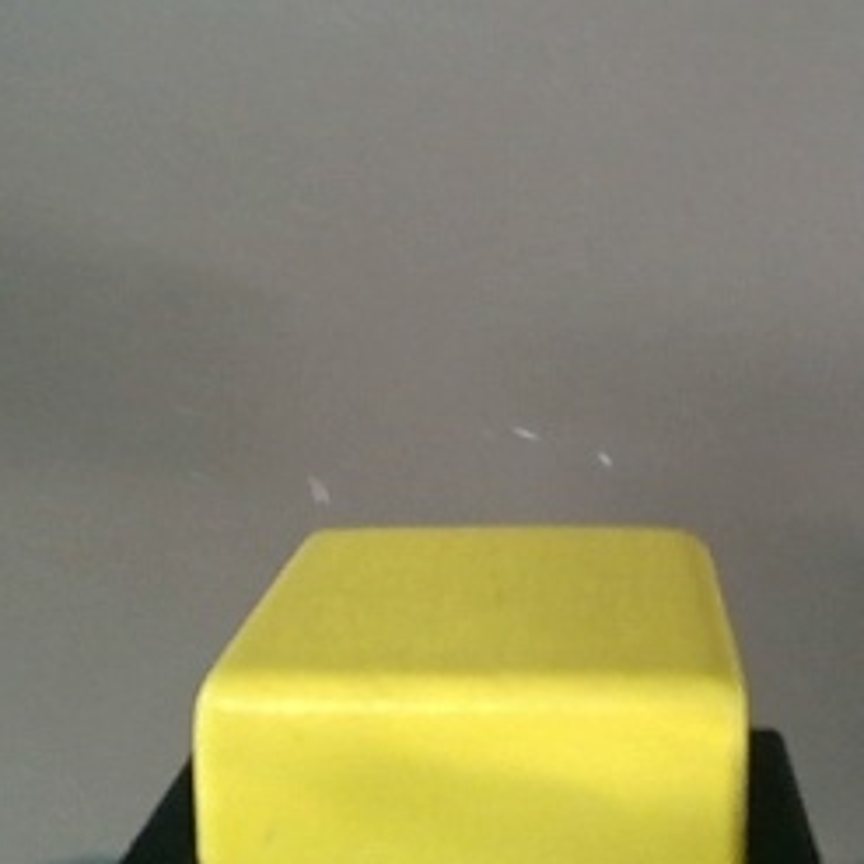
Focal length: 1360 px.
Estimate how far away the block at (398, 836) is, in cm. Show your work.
True span ≈ 4.9 cm
Endpoints: (201, 836), (743, 836)
Span in the image = 743 − 201 = 542 px
Distance from the camera = focal length × true span / span in the image = 1360 × 4.9 / 542 = 12.3 cm
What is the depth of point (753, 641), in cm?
34.7
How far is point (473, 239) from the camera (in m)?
0.327
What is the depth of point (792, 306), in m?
0.329
